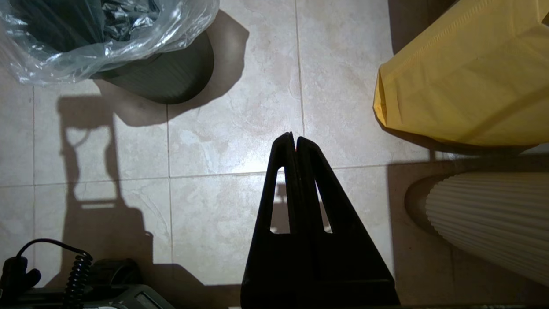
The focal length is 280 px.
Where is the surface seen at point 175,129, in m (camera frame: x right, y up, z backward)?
(-0.221, 0.055, -0.637)

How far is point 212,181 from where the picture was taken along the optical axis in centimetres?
62.7

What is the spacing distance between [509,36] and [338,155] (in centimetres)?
36.9

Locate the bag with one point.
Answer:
[103,36]

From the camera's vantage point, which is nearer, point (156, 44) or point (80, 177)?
point (156, 44)

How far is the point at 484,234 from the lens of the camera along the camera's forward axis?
0.395 metres

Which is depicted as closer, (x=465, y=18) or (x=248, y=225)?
(x=465, y=18)

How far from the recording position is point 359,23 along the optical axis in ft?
2.081

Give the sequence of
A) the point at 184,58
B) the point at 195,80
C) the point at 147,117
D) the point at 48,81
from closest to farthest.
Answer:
the point at 48,81
the point at 184,58
the point at 195,80
the point at 147,117

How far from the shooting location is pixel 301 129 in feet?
2.071

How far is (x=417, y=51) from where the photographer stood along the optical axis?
46.1cm

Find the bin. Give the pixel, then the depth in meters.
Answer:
(168,76), 0.481 meters

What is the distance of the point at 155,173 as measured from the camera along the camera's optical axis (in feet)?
2.068

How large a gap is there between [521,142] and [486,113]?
0.089 m

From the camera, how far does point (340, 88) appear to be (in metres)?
0.631

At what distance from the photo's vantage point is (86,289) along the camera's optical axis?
41.3 centimetres

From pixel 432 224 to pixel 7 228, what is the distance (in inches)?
35.14

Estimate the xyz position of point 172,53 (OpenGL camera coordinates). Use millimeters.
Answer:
(-153, 150, -426)
